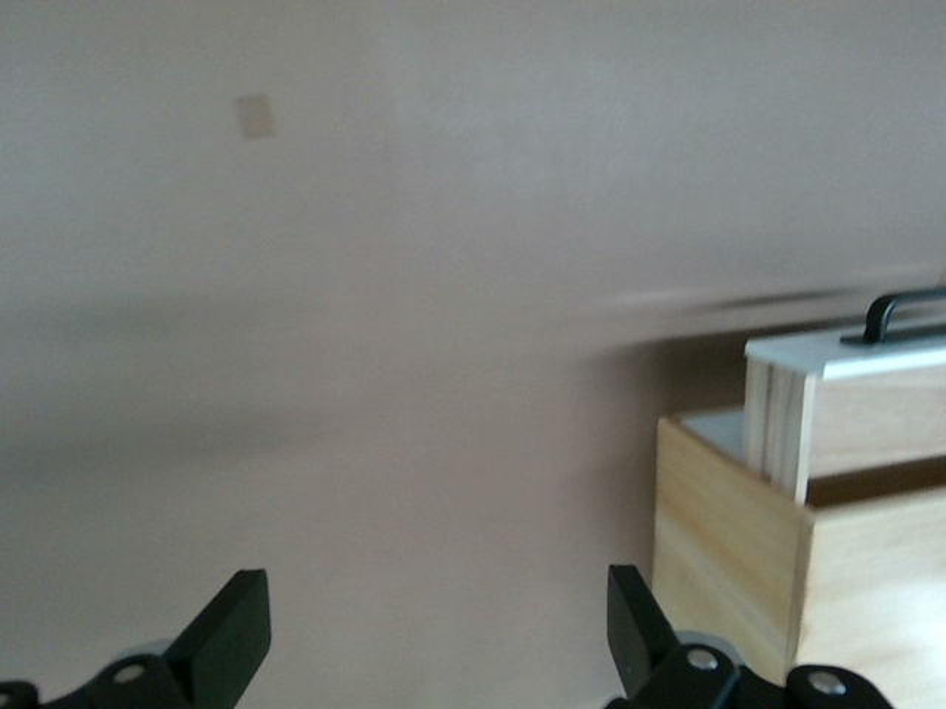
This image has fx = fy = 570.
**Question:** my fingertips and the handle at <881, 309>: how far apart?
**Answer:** Approximately 409 millimeters.

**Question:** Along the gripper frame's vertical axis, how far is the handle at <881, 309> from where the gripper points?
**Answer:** 78 millimeters up.

